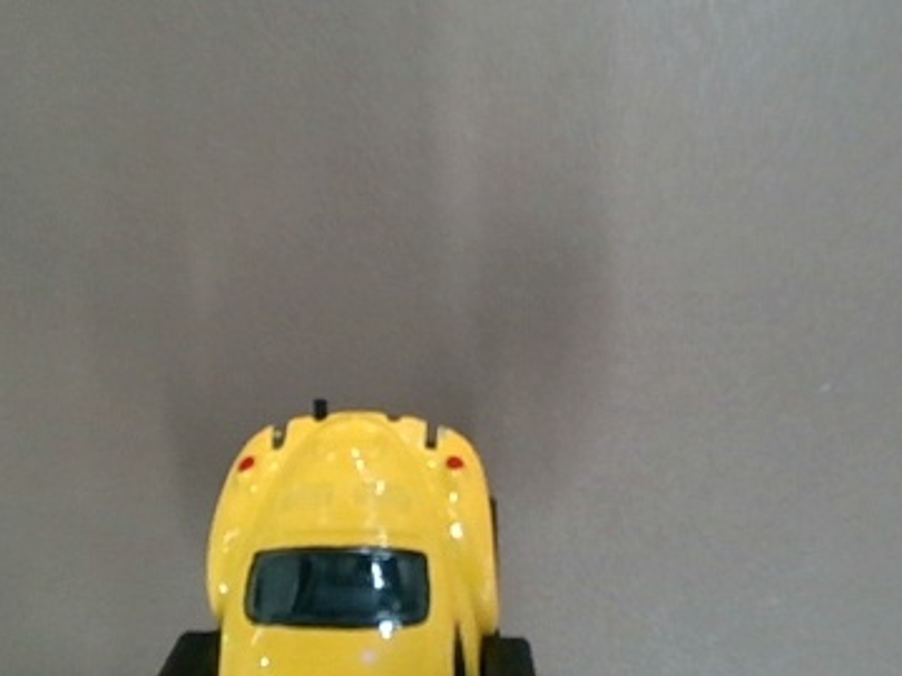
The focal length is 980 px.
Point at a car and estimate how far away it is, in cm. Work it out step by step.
Location: (353, 528)
Opposite edges: (219, 670), (481, 670)
Apparent size = 481 - 219 = 262 px
Physical size: about 3.7 cm
Depth = focal length * physical size / apparent size = 980 * 3.7 / 262 = 13.8 cm
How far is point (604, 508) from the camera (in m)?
0.186
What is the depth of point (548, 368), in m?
0.184
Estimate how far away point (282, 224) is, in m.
0.185
